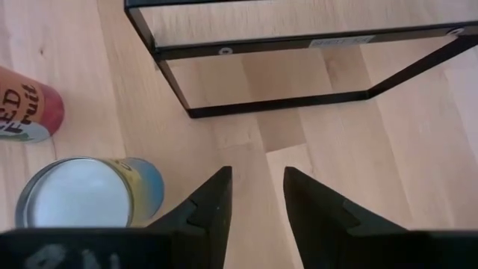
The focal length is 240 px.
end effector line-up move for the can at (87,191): 10.6 cm left / 3.0 cm down
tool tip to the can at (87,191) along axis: 3.2 cm
